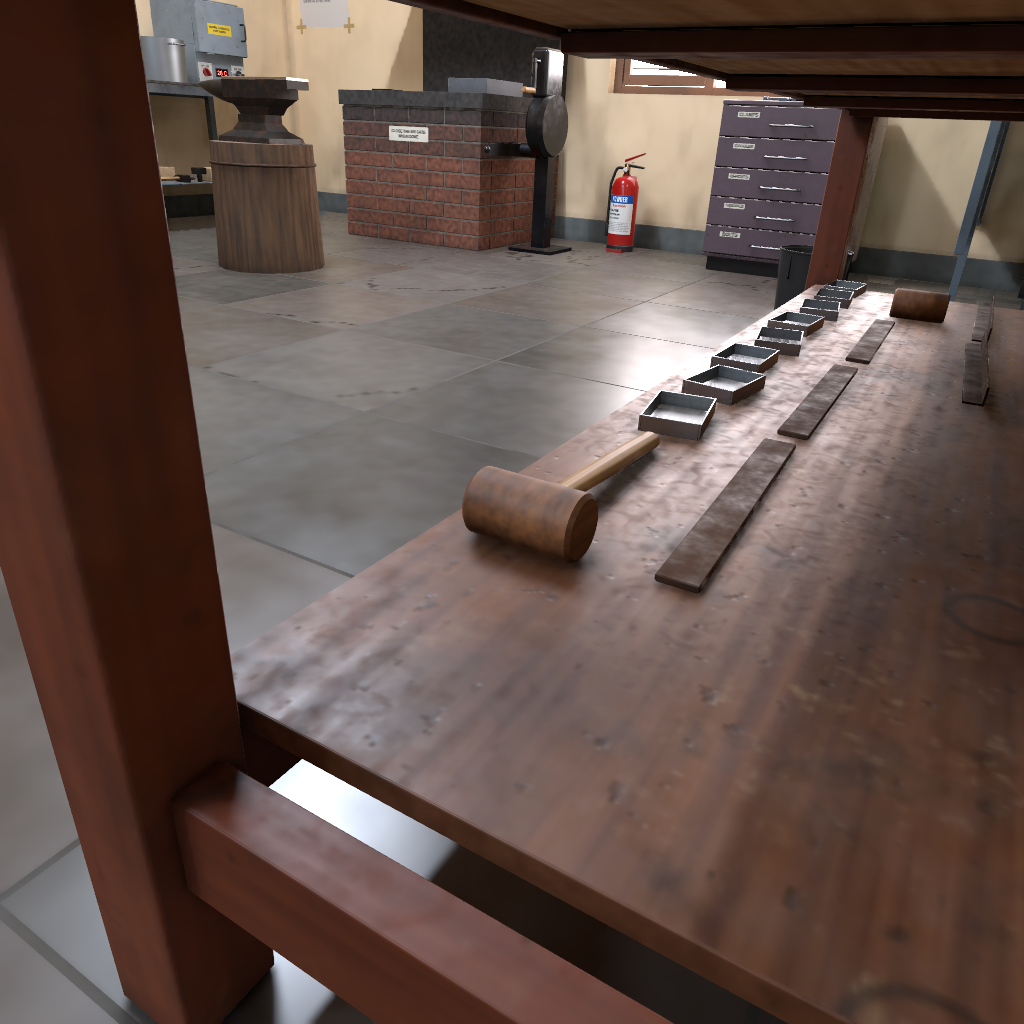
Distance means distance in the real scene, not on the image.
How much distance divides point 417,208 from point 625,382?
2669mm

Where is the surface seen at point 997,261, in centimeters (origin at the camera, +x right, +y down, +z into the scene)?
(232.1, -119.7, 370.3)

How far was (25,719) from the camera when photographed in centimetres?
83.8

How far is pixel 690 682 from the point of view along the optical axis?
543 mm

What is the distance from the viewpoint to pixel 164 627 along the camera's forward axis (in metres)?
0.424

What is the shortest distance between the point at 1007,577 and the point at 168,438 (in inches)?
27.42

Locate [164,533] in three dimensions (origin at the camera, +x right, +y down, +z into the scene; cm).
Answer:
(-18.3, 1.1, 40.8)

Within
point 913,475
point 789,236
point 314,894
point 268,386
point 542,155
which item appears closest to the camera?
point 314,894

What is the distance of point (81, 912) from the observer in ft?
2.098

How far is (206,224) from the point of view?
4686mm

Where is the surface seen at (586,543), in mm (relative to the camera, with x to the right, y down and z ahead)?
(66, 28, 690)

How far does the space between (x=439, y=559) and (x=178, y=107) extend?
5191mm

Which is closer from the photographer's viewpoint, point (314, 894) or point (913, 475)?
point (314, 894)

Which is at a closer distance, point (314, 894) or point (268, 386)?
point (314, 894)

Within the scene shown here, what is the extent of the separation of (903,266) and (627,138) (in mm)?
1658

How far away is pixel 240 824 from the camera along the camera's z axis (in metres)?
0.446

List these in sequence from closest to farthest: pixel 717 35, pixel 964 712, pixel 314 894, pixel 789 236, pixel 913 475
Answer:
pixel 314 894 → pixel 964 712 → pixel 717 35 → pixel 913 475 → pixel 789 236

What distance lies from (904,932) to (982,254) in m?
4.207

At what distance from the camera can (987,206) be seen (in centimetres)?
365.9

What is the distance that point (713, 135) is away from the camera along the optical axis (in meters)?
4.157

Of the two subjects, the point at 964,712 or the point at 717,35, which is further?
the point at 717,35

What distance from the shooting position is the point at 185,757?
464 mm

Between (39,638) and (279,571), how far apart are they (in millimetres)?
717
